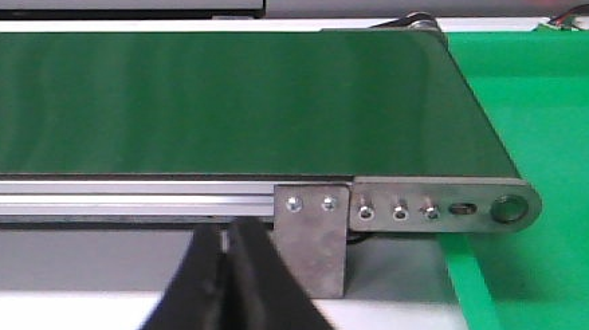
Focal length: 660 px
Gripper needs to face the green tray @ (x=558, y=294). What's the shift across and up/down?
right by 6.1 inches, then down by 5.2 inches

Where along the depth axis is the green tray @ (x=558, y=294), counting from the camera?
12.5 inches

